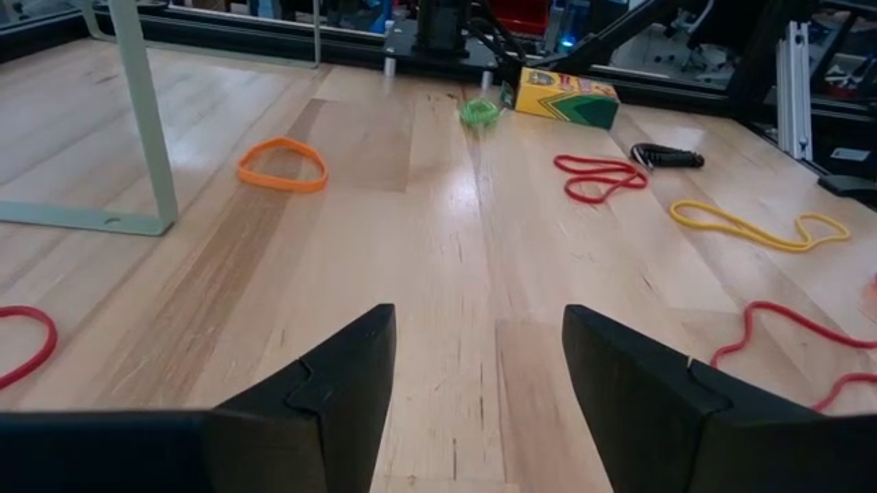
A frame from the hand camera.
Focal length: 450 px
Counting only the direction the gripper points, the crayon box seen at x=565, y=99 is ahead of the jaw tips by thirty-five centimetres.
Taken left-right from the claw, the crayon box seen at x=565, y=99 is located eleven centimetres right.
To face the crayon box seen at x=565, y=99 head-on, the arm should shift in its camera frame up.
